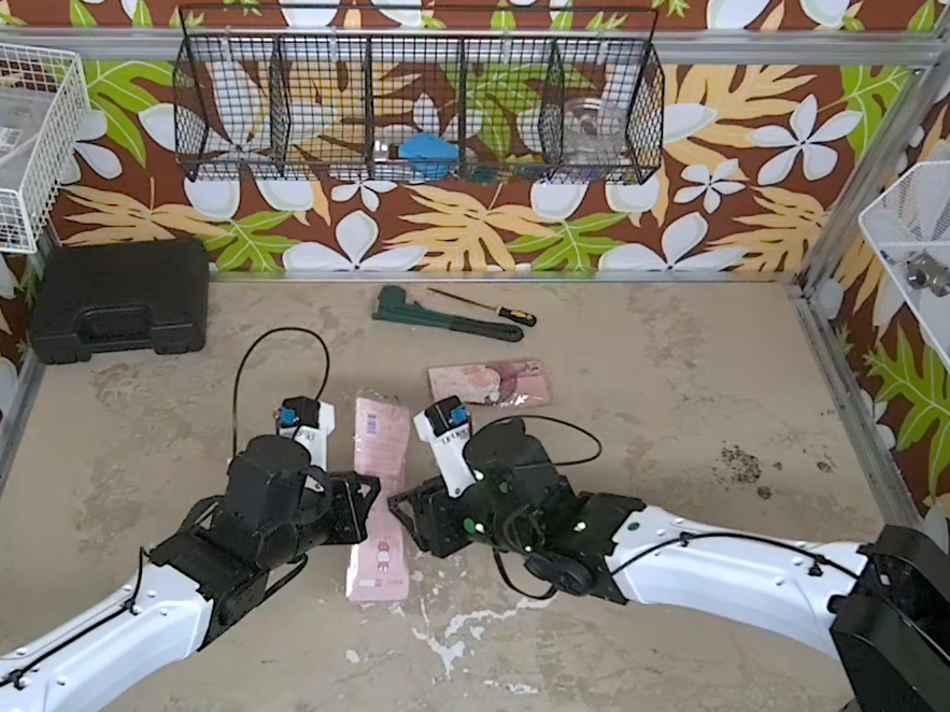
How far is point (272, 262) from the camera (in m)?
1.265
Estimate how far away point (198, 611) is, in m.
0.582
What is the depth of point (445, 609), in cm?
90.3
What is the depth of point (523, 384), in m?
1.105
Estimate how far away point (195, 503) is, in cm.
67.7
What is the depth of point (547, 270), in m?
1.269
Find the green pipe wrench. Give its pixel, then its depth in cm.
(392, 303), 118.2 cm
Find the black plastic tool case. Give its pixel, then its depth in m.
(107, 296), 1.196 m
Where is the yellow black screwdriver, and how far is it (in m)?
(514, 315), 1.172 m
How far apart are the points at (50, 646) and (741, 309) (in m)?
1.082
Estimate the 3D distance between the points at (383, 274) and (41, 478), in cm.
58.1
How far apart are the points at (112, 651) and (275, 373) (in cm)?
62.5
